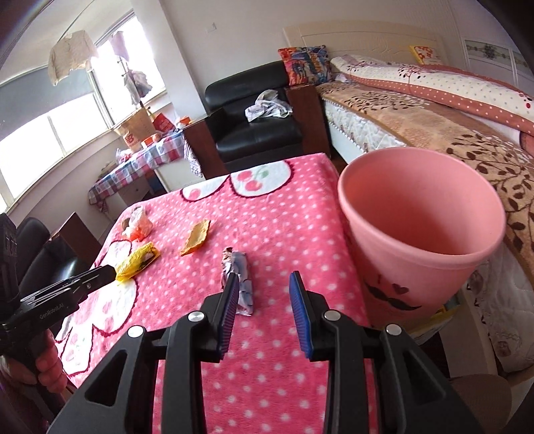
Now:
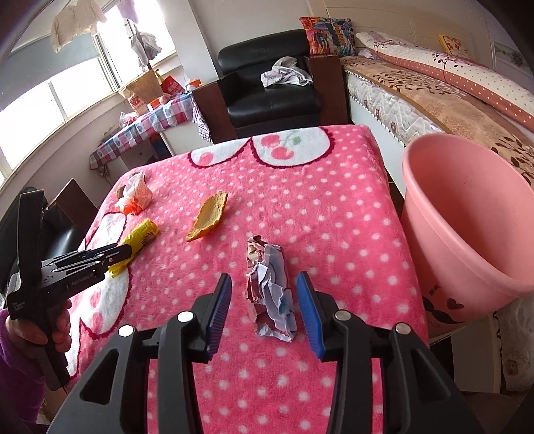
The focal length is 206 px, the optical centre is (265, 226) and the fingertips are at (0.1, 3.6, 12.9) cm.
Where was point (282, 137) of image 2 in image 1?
[254, 172]
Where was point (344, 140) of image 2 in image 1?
[302, 169]
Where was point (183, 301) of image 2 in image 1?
[177, 298]
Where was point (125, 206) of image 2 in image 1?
[131, 234]
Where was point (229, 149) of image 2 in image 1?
[212, 185]
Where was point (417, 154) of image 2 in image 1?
[357, 171]
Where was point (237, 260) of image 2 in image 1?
[217, 266]
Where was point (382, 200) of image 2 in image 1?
[323, 212]
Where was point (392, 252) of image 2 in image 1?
[326, 248]
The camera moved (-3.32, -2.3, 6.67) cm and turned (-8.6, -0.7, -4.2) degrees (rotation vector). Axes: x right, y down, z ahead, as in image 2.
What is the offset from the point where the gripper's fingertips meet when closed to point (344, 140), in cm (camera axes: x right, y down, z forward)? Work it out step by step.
Same point in image 1: (302, 169)
Lens distortion: too large to triangulate
Estimated depth ≈ 24.8 cm
Right of the camera ≈ 10.7 cm
Down from the camera ≈ -11.8 cm
Offset = (right, down, depth) - fingertips = (10.7, -11.8, 24.8) - (0.1, 3.6, 12.9) = (10.6, -15.4, 11.9) cm
Between the fingers? no
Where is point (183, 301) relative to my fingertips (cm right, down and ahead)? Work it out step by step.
Same point in image 1: (177, 298)
Lens distortion: significant, but it mostly cancels in the depth
Corrected for the turn = (177, 298) rotated by (8.6, 0.7, 4.2) degrees = (179, 258)
Parallax in y = 258 - 301 = -43 px
Pixels from centre = 258 - 226 = 32 px
Depth = (focal length · move down - pixels from centre · move ahead) / parallax = (206 · (-2.3) - 32 · 6.67) / (-43) = (-473.8 - 213.44) / (-43) = -687.24 / (-43) = 16.0 cm
Right of the camera ≈ -7.1 cm
Down from the camera ≈ 6.4 cm
Offset = (right, down, depth) - fingertips = (-7.1, 6.4, 16.0) - (0.1, 3.6, 12.9) = (-7.2, 2.8, 3.1) cm
Between the fingers? no
